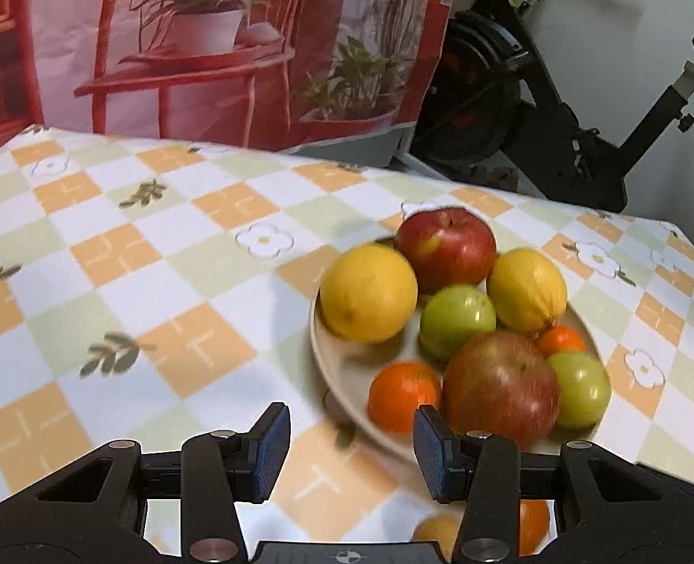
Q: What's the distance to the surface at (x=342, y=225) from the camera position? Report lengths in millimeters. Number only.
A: 379
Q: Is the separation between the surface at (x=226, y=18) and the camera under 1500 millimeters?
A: yes
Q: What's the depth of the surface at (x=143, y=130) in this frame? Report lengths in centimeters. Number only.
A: 75.4
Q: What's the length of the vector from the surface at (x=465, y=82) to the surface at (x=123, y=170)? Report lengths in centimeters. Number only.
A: 112.0
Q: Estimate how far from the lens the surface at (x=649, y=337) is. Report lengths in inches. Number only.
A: 13.6
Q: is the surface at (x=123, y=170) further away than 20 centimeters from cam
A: yes
